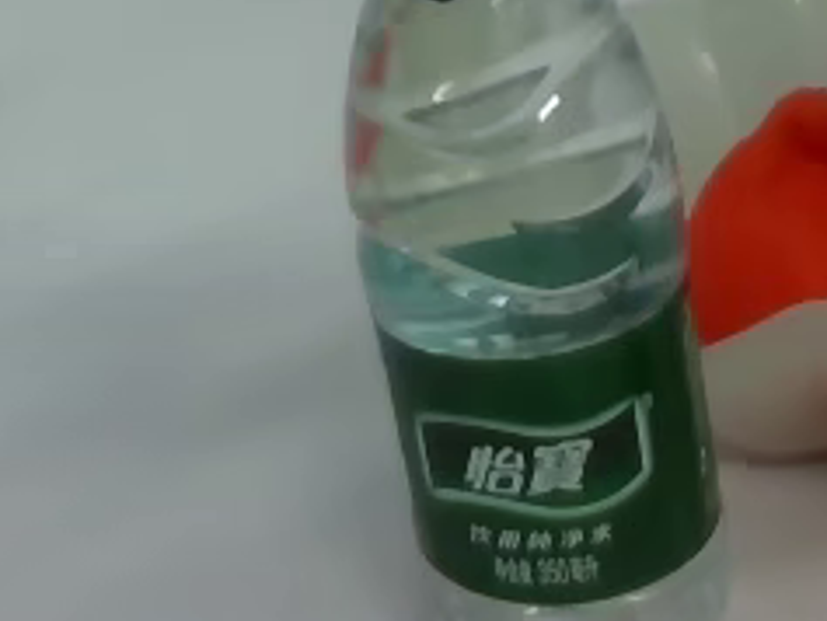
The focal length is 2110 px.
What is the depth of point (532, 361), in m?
0.374
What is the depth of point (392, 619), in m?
0.453
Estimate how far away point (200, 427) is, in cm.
54.1
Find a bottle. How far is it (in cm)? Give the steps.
Position in the image: (511, 158)
Endpoints: (365, 262), (681, 209)
Span in the image = √((681 − 365)² + (262 − 209)²) = 320 px
Physical span ≈ 5.8 cm
Depth = focal length × physical span ÷ span in the image = 2110 × 5.8 ÷ 320 = 38.2 cm
